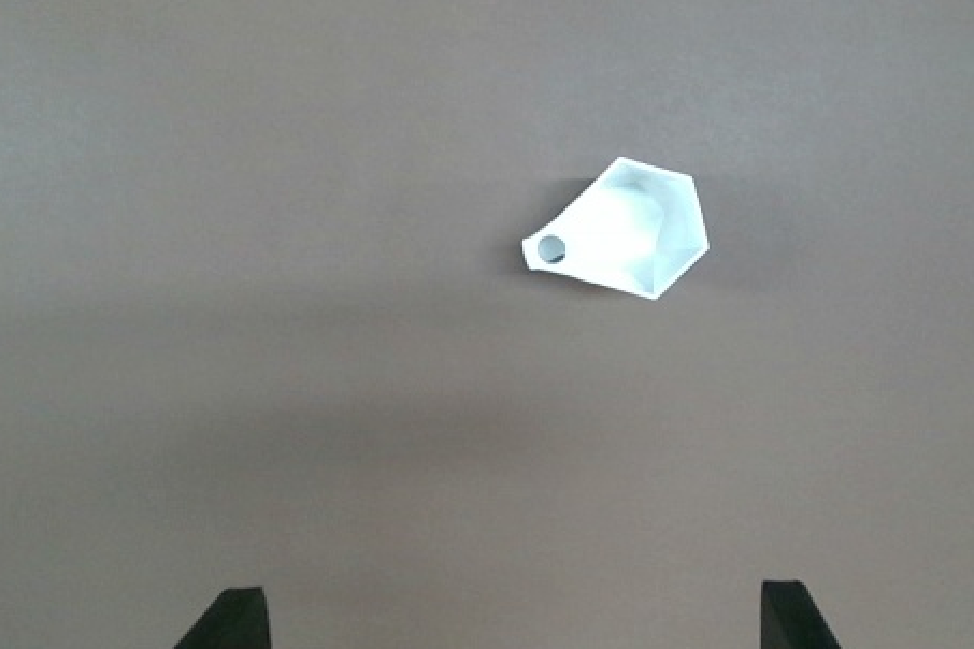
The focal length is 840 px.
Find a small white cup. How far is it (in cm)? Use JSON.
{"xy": [624, 233], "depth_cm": 54.5}
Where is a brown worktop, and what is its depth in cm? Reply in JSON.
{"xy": [203, 59], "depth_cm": 57.6}
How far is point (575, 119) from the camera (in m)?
0.58
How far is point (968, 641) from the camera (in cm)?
63.4
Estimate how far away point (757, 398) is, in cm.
61.0
